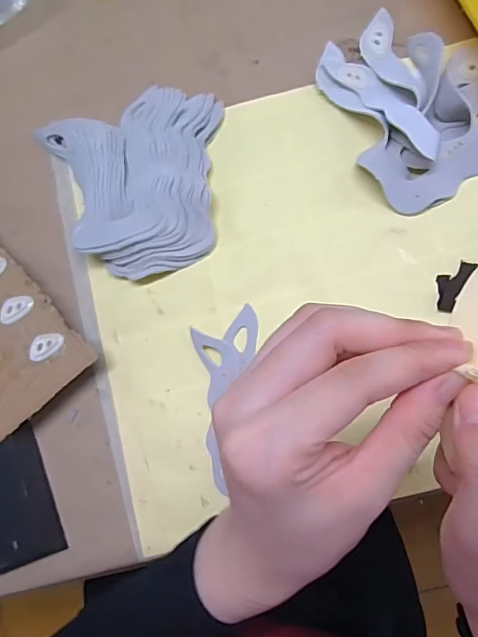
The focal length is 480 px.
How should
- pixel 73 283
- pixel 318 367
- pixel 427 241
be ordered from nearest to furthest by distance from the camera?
pixel 318 367
pixel 427 241
pixel 73 283

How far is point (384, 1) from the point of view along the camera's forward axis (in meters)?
0.374

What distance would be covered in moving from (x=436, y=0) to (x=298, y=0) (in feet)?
0.351

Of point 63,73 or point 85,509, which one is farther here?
point 63,73

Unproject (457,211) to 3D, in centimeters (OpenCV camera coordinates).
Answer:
(16.0, -7.7, 33.8)

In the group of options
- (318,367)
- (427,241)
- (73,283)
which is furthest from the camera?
(73,283)

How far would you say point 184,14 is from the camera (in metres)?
0.400

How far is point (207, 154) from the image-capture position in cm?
37.6

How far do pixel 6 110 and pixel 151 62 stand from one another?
0.415 feet

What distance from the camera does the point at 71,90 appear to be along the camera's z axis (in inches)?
16.14

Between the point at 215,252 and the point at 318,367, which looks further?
the point at 215,252

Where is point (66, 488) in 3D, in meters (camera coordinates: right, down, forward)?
(-0.125, 0.126, 0.359)

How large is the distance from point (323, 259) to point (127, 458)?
0.683 ft

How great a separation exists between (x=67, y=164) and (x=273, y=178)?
0.166 metres

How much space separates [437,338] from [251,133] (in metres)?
0.268

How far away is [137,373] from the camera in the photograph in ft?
1.204

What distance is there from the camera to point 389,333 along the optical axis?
6.40 inches

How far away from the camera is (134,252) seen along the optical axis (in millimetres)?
360

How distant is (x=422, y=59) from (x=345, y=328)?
11.51 inches

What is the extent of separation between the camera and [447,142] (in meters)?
0.339

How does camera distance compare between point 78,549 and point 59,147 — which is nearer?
point 78,549

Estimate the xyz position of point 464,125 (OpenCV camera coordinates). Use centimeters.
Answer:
(16.4, -13.9, 33.6)

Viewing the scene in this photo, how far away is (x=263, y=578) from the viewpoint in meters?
0.193
